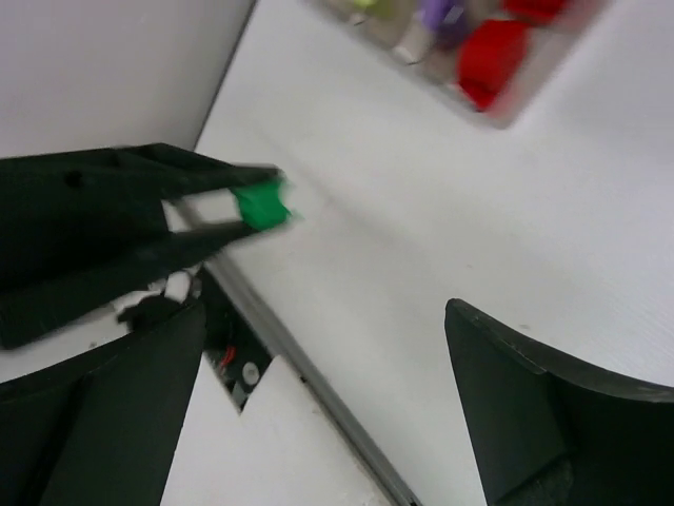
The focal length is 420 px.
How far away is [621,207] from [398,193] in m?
0.20

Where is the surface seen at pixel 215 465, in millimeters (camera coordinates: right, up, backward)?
(-187, -316, -624)

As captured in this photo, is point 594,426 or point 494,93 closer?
point 594,426

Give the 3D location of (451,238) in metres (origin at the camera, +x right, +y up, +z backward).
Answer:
(0.107, 0.016, -0.397)

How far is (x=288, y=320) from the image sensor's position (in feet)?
1.75

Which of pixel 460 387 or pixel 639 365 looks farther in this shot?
pixel 639 365

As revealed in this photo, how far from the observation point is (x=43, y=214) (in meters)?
0.15

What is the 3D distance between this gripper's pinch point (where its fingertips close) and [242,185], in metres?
0.07

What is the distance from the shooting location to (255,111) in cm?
57.2

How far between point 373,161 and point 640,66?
0.24 metres

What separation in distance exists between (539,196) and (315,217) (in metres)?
0.25

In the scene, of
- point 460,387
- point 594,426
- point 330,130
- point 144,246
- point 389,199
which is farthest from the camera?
point 330,130

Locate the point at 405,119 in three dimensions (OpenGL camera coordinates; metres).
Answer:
(0.069, 0.140, -0.427)

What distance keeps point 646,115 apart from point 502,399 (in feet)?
1.02

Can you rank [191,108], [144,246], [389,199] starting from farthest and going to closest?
[191,108]
[389,199]
[144,246]

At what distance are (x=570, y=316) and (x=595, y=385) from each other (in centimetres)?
29.9

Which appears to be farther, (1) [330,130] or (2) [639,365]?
(1) [330,130]

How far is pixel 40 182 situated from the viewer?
151 millimetres

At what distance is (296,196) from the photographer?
523 mm

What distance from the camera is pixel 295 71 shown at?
52.4 centimetres

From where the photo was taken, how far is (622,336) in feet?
1.02

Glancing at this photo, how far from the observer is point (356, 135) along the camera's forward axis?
1.527ft

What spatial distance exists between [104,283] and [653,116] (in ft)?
1.21

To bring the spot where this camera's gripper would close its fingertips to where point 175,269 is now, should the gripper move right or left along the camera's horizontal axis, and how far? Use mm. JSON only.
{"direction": "left", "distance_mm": 65}

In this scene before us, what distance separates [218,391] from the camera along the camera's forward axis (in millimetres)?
618

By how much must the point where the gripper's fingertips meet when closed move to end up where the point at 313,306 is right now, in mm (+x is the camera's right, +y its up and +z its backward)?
(-26, -42, -356)

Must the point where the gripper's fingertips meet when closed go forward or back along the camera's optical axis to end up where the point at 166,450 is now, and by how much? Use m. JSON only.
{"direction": "back", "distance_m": 0.033}
